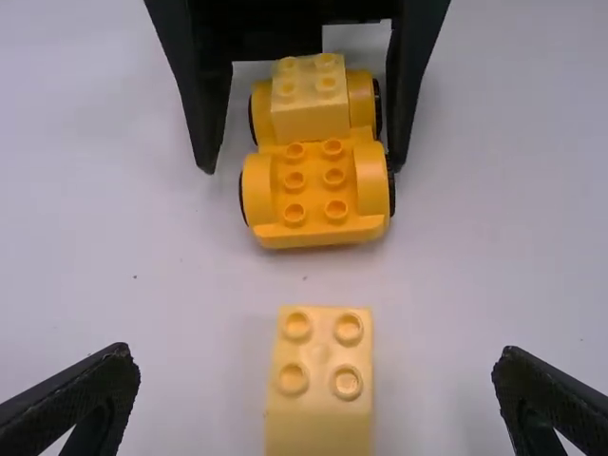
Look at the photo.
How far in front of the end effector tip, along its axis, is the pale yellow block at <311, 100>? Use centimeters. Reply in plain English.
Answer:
Depth-wise, along the approach, the pale yellow block at <311, 100> lies in front of the fingers by 8.8 cm.
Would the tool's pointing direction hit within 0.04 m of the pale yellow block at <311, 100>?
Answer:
No.
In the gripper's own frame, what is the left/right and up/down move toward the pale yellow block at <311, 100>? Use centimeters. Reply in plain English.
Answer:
The alignment correction needed for the pale yellow block at <311, 100> in gripper coordinates is 0.1 cm left and 5.4 cm up.
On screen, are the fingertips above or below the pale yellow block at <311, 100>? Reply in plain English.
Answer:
In the photo, the fingertips are below the pale yellow block at <311, 100>.
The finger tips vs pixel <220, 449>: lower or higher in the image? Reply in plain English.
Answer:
The finger tips are higher in the image.
